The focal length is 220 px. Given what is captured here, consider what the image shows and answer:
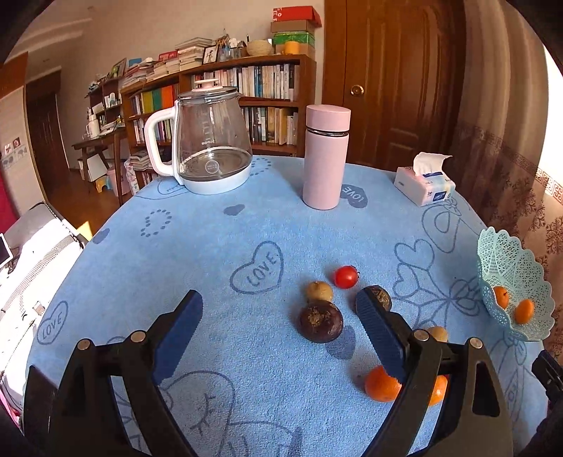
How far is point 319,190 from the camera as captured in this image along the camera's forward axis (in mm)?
327

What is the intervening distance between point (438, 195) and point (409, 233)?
162mm

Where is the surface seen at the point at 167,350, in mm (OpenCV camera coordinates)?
(-44, 47, 68)

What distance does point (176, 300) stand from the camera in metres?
0.210

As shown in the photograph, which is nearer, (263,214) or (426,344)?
(426,344)

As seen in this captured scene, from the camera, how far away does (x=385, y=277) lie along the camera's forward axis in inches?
9.45

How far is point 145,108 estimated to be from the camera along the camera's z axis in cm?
134.1

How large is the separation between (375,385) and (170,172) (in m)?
0.447

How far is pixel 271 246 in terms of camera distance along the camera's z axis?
0.909ft

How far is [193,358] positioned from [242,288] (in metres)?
0.095

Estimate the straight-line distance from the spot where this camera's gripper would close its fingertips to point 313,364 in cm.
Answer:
9.7

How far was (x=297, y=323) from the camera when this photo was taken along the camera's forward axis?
0.656ft

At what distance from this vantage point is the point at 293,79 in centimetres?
92.3

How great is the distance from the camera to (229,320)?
7.86 inches

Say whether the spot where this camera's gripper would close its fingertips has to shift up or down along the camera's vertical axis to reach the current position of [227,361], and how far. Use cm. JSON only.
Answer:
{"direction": "down", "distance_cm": 8.2}

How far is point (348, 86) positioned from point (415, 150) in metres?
0.539

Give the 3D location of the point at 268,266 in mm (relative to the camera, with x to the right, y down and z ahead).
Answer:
(-13, 41, 254)

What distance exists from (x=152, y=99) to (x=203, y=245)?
1.735 meters

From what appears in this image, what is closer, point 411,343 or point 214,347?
point 411,343

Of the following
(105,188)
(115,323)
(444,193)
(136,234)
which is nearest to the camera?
(115,323)

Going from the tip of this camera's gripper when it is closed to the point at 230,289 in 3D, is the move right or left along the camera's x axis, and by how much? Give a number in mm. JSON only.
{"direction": "left", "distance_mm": 53}

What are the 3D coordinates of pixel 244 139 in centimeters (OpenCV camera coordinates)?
(-6.6, -17.5, 37.9)

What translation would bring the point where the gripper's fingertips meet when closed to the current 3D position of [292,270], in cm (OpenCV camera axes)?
(1.5, 1.1, 12.0)

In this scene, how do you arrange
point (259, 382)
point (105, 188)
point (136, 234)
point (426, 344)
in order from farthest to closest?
point (105, 188) > point (136, 234) > point (259, 382) > point (426, 344)

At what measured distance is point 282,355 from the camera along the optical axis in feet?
0.571

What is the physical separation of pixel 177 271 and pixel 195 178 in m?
0.186

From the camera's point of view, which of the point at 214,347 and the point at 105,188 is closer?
the point at 214,347
